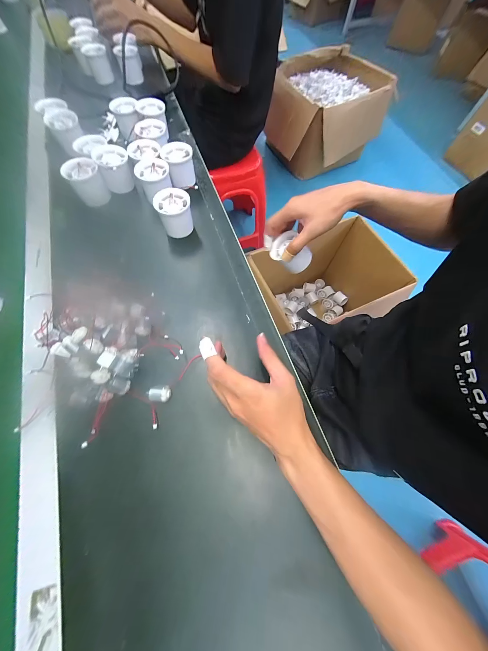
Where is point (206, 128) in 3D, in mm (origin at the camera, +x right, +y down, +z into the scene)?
(-133, -704, 765)

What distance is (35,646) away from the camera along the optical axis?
192mm

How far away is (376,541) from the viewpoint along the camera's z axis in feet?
0.630

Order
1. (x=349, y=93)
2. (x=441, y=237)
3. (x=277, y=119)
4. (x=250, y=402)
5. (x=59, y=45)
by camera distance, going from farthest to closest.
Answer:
(x=349, y=93)
(x=277, y=119)
(x=59, y=45)
(x=441, y=237)
(x=250, y=402)

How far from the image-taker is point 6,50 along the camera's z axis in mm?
705

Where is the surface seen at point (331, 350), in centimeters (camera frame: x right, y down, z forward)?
(18.1, 5.2, 44.4)

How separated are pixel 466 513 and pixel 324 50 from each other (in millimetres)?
2223

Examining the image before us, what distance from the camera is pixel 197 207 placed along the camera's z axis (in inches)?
15.81

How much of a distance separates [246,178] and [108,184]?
2.262 feet

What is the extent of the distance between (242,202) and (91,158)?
109.3cm

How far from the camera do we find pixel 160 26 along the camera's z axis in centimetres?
55.7

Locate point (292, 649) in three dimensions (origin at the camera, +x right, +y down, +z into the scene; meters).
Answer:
(0.099, 0.657, 0.434)

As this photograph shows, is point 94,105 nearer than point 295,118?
Yes

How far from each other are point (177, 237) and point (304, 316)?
331mm

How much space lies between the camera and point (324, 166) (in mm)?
1574

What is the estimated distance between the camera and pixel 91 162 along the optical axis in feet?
1.224

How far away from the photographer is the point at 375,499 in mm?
884

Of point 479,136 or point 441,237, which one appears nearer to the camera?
point 441,237

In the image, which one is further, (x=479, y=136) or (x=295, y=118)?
(x=479, y=136)

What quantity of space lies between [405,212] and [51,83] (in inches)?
36.78

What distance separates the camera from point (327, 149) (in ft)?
4.804

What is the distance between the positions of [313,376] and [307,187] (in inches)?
68.61

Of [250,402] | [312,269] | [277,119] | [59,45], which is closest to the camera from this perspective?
[250,402]
